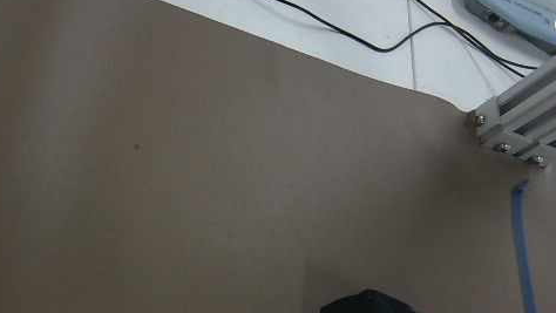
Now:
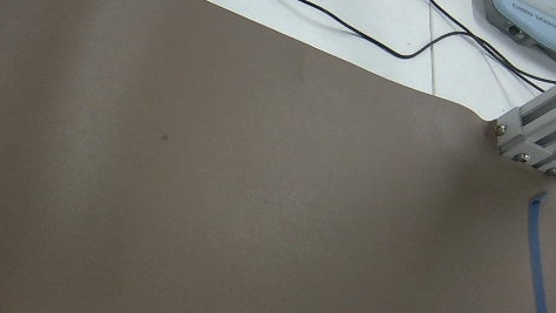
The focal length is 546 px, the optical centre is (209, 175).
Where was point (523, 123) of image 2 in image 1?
[501, 112]
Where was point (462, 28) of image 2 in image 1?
[441, 19]
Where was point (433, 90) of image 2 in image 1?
[413, 83]
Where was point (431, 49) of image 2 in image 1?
[410, 41]
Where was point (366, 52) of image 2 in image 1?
[344, 48]
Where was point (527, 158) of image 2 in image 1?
[507, 148]
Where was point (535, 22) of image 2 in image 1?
[514, 9]
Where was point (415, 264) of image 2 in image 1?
[398, 260]
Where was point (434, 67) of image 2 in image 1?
[414, 59]
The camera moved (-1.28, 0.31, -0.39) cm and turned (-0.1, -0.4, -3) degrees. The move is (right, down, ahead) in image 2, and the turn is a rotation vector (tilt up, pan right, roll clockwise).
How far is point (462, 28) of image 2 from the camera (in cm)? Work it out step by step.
In image 1: (441, 19)
Lens distortion: small
With the camera's turn undone = (441, 19) rotated by (0.1, 0.4, 3) degrees = (454, 30)
Parallax in x = 454 - 462 = -8 px, too small to triangulate
Estimated depth: about 66.1 cm
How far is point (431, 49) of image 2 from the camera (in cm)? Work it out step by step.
In image 1: (410, 41)
Lens distortion: small
With the camera's turn undone = (410, 41) rotated by (0.1, 0.4, 3) degrees = (421, 50)
Parallax in x = 421 - 431 = -10 px
Pixels from centre = 421 - 209 = 212 px
Depth = (focal length * move right - pixels from centre * move ahead) / parallax = (546 * (-1.28) - 212 * (-0.39)) / (-10) = (-698.88 - (-82.68)) / (-10) = -616.2 / (-10) = 61.6 cm
